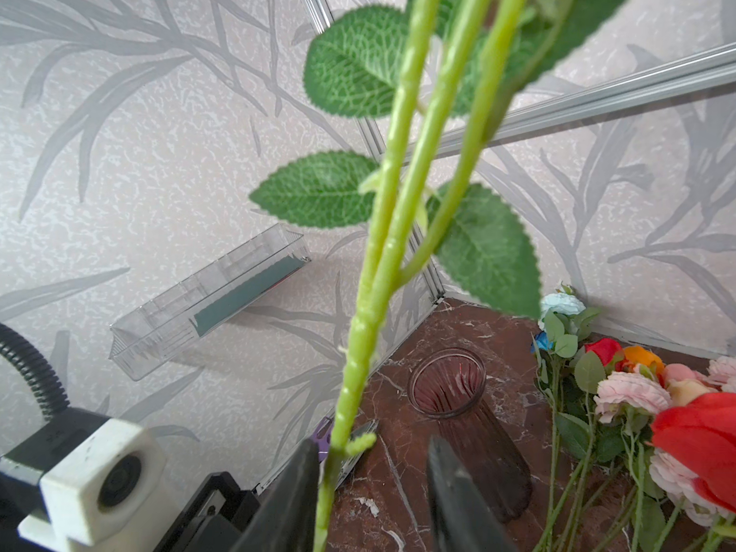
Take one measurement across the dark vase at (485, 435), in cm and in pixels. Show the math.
Actual size: about 22.0 cm
Endpoints: (428, 358), (530, 496)
Size in pixels = sqrt((530 - 428)^2 + (496 - 358)^2) = 172 px
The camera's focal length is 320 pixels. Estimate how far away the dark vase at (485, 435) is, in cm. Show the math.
Depth = focal length * actual size / size in pixels = 320 * 22.0 / 172 = 40.9 cm
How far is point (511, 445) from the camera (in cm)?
42.2
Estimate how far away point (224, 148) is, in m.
0.64
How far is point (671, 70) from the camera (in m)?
0.34
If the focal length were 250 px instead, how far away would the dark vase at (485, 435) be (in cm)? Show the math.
Depth = focal length * actual size / size in pixels = 250 * 22.0 / 172 = 32.0 cm
